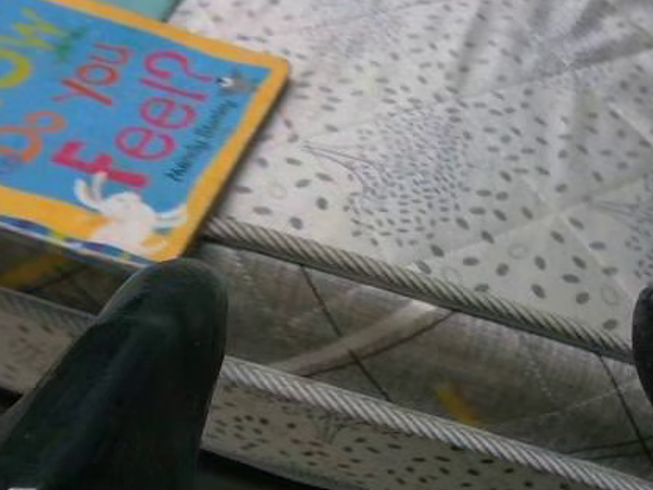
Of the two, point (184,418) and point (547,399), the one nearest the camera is point (184,418).
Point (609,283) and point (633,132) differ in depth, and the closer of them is point (609,283).
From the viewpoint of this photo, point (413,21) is 0.436 metres away.
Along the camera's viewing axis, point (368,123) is 0.365 metres out.
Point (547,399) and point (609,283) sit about 0.069 metres from each other.
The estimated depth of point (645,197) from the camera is 0.350 metres.
